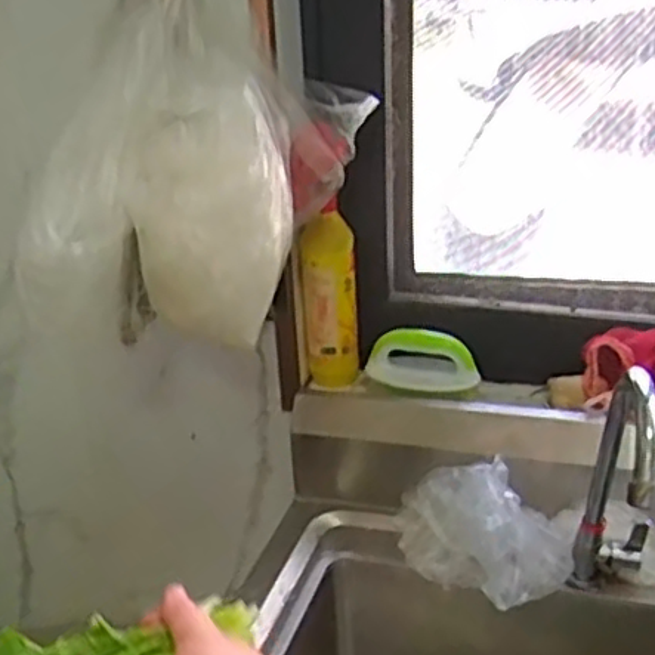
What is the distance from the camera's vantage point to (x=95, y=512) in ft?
3.76

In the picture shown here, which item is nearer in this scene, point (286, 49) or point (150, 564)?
point (286, 49)

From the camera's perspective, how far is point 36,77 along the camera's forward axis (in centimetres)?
97.2

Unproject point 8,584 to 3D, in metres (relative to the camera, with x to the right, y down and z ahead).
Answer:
(-0.472, 0.381, 1.291)

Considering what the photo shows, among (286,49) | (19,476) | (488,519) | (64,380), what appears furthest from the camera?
(19,476)

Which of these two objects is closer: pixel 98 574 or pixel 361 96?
pixel 361 96

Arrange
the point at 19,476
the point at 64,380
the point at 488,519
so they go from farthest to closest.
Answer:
the point at 19,476 > the point at 64,380 > the point at 488,519

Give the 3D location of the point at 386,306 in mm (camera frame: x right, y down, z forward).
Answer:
(70, -24, 1024)

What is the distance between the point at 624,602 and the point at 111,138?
0.64 metres

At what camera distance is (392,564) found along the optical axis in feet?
2.89

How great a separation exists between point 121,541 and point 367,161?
59.4 centimetres

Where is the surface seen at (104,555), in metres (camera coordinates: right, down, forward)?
(-0.301, 0.308, 1.174)

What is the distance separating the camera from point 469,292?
100.3cm

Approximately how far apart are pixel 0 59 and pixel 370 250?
0.45 metres

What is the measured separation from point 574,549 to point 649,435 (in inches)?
8.85

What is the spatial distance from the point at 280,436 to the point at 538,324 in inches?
12.96

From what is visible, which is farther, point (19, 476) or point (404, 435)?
point (19, 476)

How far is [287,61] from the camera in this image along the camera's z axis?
35.32 inches

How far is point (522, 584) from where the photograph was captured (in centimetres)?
81.7

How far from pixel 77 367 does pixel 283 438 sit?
0.26 m

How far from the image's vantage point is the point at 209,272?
28.88 inches

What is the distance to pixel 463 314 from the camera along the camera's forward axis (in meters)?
1.00

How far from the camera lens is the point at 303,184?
889 millimetres
